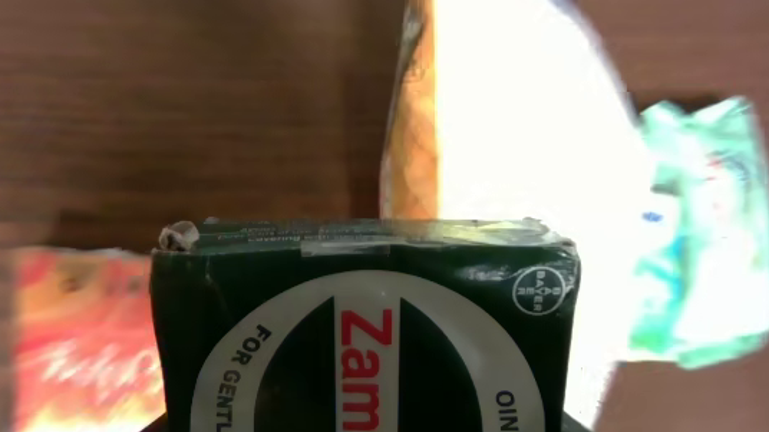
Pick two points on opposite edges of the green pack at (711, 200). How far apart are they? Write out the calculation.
Actual span ≈ 12.9 cm
Endpoints: (703, 366), (717, 100)
Span in the image = √((717 − 703)² + (366 − 100)²) = 266 px
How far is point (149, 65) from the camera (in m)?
0.169
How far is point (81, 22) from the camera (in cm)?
16.3
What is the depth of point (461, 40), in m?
0.119
